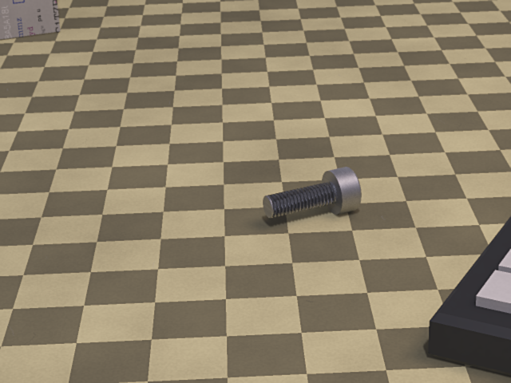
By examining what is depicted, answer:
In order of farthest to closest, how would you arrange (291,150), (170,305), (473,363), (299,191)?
1. (291,150)
2. (299,191)
3. (170,305)
4. (473,363)

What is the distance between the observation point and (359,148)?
1.488 feet

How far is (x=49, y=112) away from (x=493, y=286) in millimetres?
247

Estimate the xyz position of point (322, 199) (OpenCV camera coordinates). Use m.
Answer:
(0.023, 0.003, 0.394)

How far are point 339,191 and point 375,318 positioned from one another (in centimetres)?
6.7

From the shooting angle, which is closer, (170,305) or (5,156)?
(170,305)

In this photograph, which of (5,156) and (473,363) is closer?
(473,363)

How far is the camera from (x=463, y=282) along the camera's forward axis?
32.6cm

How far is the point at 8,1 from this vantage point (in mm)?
596

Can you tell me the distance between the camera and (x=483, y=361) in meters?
0.308

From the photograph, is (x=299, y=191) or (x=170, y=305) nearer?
(x=170, y=305)

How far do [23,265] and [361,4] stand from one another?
0.324 m

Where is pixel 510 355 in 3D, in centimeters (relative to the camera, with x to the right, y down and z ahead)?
(6.6, 4.2, 30.3)

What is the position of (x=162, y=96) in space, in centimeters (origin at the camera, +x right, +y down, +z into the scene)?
(-4.1, -4.1, 51.6)

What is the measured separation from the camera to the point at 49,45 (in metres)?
0.593

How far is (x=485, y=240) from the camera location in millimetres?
379

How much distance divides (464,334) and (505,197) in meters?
0.112

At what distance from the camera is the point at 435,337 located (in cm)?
31.2

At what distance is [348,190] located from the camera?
0.393m

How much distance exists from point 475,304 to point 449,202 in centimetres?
9.6

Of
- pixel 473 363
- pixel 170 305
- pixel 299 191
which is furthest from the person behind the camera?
pixel 299 191

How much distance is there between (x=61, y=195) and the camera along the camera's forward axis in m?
0.423

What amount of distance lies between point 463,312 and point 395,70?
0.243 metres
